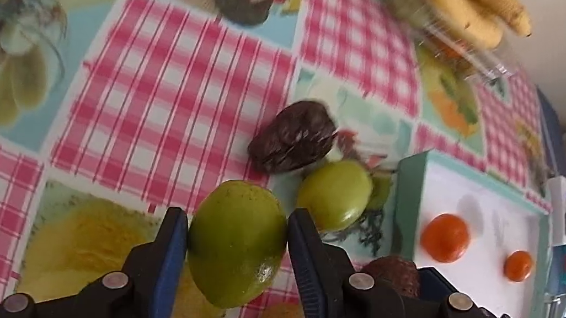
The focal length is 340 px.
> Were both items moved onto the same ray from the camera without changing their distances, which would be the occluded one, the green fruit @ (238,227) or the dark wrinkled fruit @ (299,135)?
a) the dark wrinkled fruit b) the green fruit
a)
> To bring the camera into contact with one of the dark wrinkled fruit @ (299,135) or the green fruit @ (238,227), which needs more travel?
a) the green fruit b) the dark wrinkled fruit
b)
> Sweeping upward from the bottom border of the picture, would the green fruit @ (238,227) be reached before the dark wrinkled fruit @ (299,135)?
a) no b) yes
b)
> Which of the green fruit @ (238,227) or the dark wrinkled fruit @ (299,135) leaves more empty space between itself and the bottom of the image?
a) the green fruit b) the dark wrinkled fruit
b)
